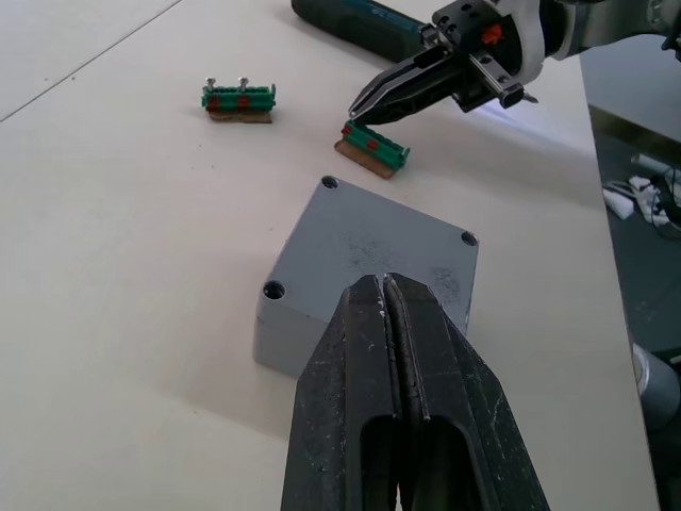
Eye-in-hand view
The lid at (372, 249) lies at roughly 17.4 cm from the camera.
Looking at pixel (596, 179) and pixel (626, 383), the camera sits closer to pixel (626, 383).
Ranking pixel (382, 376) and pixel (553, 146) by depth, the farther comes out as pixel (553, 146).
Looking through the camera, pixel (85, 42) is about 29.8 cm away.
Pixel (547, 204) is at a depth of 31.7 cm.
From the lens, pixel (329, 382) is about 6.5 cm away.
